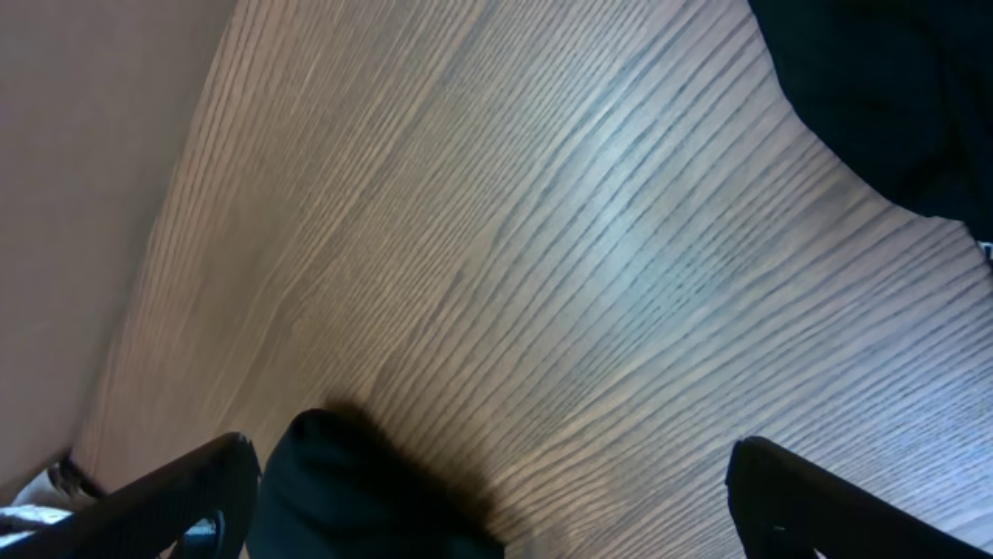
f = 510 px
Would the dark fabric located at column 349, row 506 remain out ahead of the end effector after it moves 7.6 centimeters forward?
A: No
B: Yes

B

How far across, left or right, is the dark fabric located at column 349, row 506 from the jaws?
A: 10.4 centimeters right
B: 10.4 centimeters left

B

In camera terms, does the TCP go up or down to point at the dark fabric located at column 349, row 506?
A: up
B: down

B

